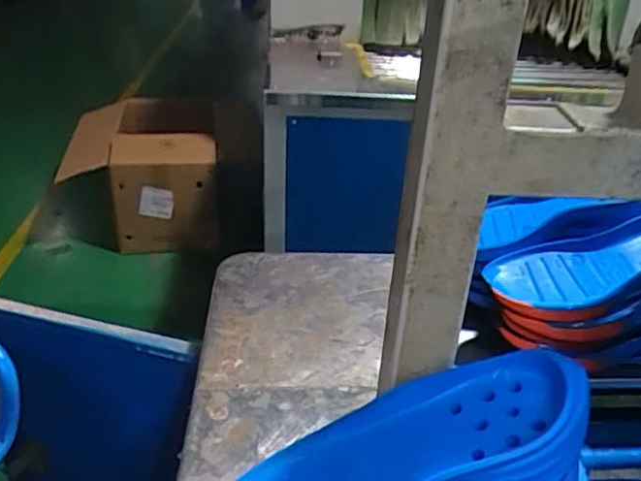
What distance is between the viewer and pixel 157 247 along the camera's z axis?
89.85 inches

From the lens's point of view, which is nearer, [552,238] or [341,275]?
[552,238]

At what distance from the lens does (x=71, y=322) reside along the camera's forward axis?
74.9cm

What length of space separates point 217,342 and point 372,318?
0.16m

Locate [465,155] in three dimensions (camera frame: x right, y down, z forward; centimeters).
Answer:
(7.5, -4.4, 31.8)

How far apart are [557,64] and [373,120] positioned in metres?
0.71

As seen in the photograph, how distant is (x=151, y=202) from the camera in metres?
2.18

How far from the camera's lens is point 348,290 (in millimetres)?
710

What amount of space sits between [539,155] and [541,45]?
1.61 meters

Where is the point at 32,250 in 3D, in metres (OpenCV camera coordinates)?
(-1.113, 0.040, 2.486)

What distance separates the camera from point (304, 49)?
1932mm

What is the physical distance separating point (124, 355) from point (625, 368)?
0.55 meters

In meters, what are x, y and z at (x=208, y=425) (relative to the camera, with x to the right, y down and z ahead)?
(-0.094, 0.155, 0.530)

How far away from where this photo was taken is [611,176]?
32.5cm

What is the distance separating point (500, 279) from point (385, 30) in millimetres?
1836

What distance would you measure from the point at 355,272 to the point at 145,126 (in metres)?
2.18

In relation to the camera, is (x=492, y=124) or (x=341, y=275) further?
(x=341, y=275)

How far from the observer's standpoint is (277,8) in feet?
6.96

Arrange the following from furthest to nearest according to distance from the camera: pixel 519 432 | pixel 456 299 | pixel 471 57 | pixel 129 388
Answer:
pixel 129 388, pixel 456 299, pixel 519 432, pixel 471 57

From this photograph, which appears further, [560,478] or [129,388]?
[129,388]

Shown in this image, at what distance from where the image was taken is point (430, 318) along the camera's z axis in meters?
0.37

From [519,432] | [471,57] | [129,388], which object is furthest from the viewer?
[129,388]

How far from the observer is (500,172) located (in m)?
0.33
